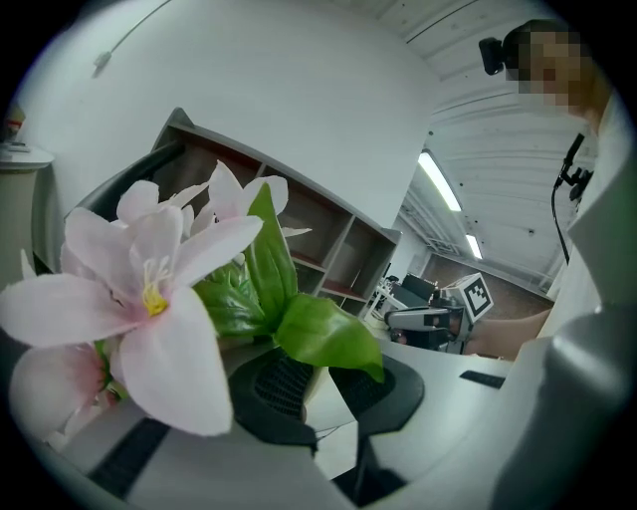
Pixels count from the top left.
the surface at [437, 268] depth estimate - 14.6 ft
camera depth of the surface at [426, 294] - 6.9 ft
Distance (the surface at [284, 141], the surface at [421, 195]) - 10.5 ft
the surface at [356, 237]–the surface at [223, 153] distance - 2.0 ft
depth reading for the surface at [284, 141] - 1.5 ft
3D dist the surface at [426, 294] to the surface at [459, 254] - 10.7 ft
